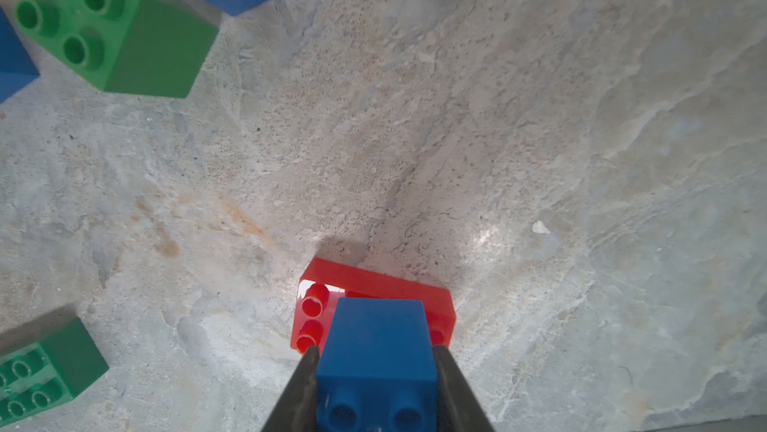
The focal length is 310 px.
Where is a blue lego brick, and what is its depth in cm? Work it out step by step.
Position in the image: (375, 374)
Endpoints: (317, 369), (436, 369)
Size in the image = 436 − 317 = 119 px
Actual size ≈ 2.8 cm
Distance = focal length × actual size / size in the image = 310 × 2.8 / 119 = 7.3 cm
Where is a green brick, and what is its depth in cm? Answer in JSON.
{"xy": [109, 22], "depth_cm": 9.2}
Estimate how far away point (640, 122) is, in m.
0.117
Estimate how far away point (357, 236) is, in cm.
13.7
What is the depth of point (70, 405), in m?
0.173
